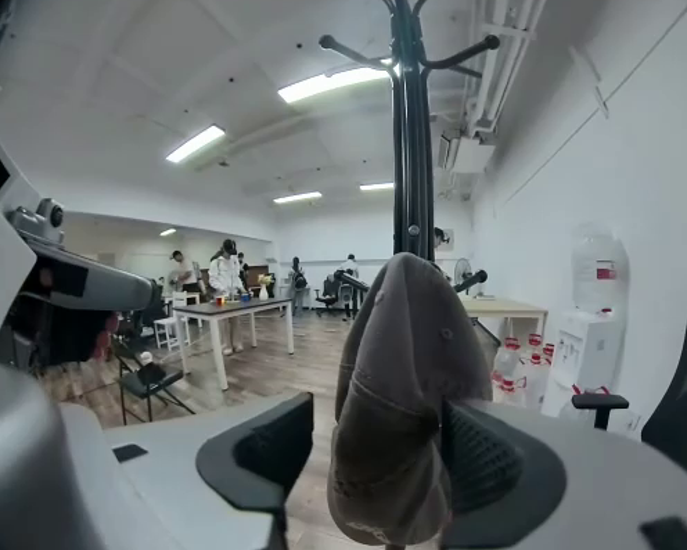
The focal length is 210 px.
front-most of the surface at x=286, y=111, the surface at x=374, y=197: surface at x=286, y=111
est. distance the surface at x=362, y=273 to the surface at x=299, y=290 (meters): 1.80
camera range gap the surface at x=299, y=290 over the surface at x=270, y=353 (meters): 2.70
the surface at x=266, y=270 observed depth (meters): 6.72
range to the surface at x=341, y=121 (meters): 3.12
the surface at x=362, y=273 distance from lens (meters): 5.82
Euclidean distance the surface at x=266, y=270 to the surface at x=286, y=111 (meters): 4.75
